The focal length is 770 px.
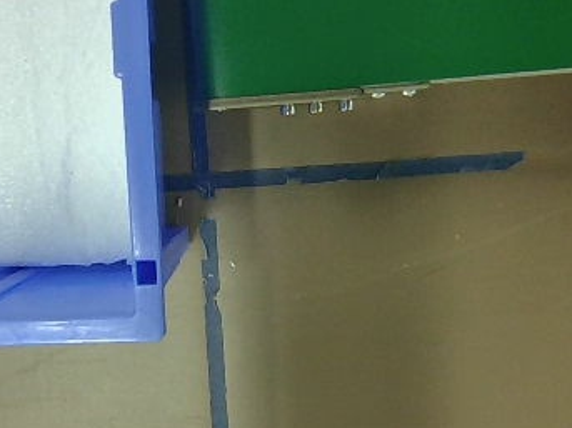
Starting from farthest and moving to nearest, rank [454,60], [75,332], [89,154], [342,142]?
[342,142] > [89,154] > [454,60] > [75,332]

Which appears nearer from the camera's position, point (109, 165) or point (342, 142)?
point (109, 165)

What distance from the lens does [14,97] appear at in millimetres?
410

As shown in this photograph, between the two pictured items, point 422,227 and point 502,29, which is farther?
point 422,227

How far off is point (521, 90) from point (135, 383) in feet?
0.929

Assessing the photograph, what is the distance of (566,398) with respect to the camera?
1.558ft

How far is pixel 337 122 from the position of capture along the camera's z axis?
0.453 metres

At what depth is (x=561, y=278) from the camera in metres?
0.468

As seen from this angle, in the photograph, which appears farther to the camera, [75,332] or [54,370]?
[54,370]

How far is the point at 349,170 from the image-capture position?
1.496 ft

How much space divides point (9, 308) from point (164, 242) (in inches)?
3.02

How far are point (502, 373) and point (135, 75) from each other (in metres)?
0.292

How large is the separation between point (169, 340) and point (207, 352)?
0.95 inches

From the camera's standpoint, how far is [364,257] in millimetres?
461

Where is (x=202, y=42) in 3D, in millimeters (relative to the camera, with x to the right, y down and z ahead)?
(-40, -83, 376)

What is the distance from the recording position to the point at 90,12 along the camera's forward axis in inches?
16.10

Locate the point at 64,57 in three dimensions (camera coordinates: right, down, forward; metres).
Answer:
(-0.119, -0.084, 0.410)

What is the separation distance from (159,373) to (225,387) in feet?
0.135

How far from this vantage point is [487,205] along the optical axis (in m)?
0.462

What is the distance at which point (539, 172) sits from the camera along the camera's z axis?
46.2cm

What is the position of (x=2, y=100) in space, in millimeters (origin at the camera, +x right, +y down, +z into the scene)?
(-153, -61, 409)

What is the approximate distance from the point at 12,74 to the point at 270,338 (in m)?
0.211

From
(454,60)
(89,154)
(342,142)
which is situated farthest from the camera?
(342,142)
